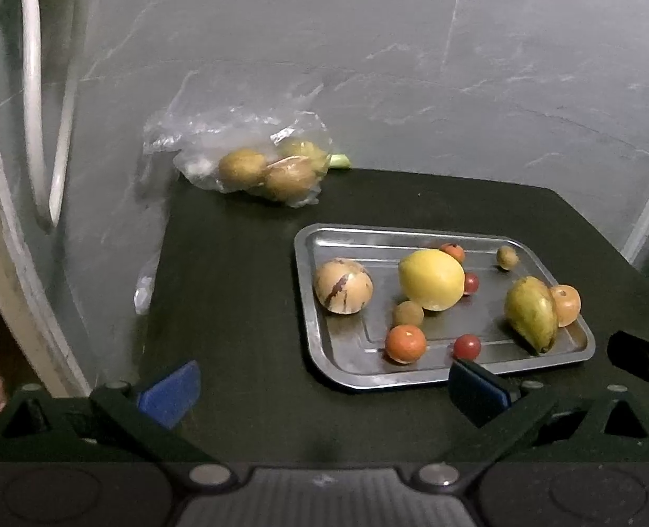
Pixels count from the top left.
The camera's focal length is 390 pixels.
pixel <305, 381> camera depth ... 28 cm
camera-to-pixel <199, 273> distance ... 36 cm
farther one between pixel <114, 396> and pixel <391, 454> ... Pixel <391, 454>
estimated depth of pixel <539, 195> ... 64 cm
